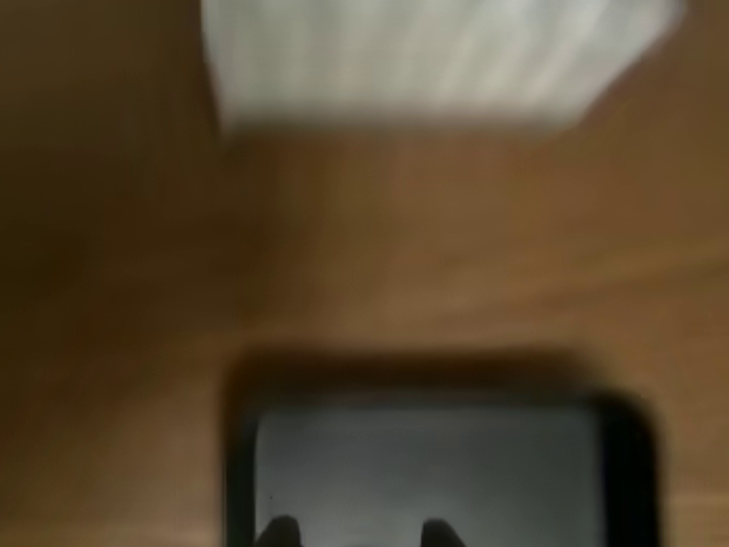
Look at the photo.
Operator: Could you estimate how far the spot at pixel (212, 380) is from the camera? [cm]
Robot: about 31.7 centimetres
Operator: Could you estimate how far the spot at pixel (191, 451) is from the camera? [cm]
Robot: about 30.9 centimetres
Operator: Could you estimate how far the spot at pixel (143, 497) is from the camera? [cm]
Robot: about 30.2 centimetres
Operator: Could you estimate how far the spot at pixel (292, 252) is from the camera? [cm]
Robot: about 33.6 centimetres
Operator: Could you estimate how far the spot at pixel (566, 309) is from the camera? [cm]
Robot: about 34.6 centimetres
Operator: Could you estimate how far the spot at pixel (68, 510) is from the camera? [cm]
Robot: about 29.7 centimetres
